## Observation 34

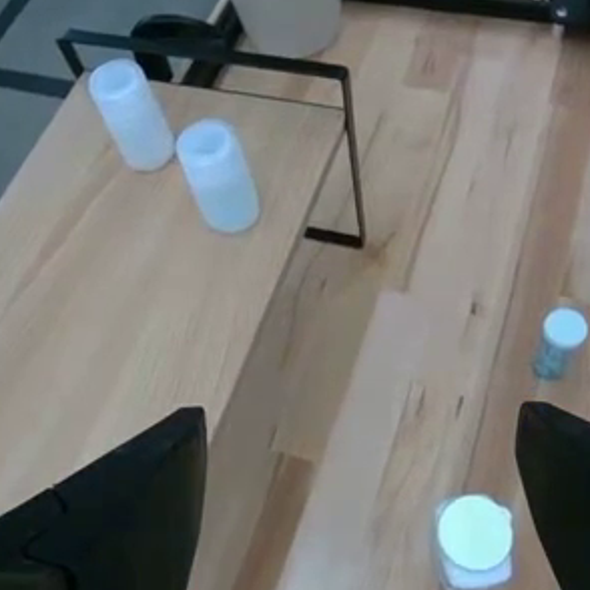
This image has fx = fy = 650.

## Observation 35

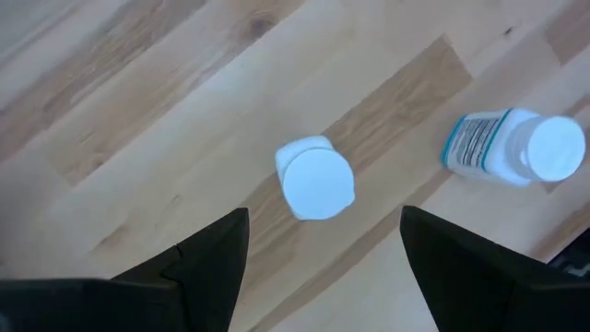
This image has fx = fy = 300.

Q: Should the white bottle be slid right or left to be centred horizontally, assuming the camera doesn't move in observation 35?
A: Left
